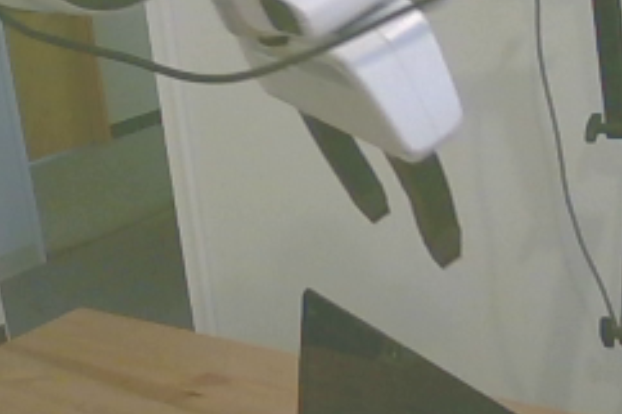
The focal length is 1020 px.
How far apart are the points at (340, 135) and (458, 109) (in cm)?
14.8
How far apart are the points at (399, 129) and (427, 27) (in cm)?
5.2
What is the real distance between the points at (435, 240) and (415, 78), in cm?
12.8
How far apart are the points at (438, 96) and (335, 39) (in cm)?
5.9
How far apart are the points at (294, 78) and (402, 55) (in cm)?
12.3
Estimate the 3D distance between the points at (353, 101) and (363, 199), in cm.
14.2
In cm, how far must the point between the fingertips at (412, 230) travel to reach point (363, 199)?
4.4
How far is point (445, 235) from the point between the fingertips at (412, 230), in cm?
5.2
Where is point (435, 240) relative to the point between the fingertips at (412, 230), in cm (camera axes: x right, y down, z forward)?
0.4, 0.4, -5.3
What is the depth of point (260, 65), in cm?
65.5
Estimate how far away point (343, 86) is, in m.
0.542
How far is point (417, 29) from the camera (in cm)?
49.7
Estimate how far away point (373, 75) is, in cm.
49.3
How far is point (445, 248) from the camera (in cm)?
59.8
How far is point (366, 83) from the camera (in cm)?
49.5
